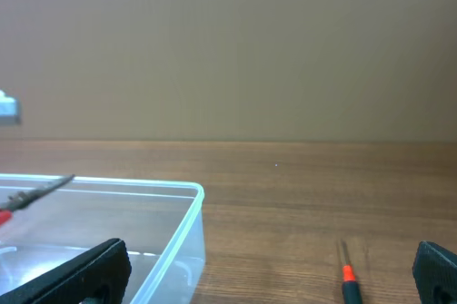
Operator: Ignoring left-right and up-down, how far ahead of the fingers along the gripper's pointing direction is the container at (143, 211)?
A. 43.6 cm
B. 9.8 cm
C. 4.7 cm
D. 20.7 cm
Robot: D.
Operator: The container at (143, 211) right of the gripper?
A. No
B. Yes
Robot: A.
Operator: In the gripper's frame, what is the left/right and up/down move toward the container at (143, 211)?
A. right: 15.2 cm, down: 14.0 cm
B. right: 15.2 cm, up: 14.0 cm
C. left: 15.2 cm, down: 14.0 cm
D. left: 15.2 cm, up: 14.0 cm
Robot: C.
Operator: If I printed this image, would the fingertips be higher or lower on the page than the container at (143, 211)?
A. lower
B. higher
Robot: A.
